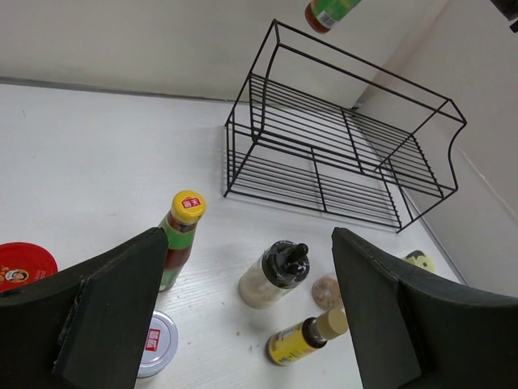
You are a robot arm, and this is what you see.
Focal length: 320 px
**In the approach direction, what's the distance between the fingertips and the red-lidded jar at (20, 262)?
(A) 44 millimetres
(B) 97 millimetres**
(A)

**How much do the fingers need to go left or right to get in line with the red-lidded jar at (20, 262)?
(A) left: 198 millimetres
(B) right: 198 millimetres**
(A)

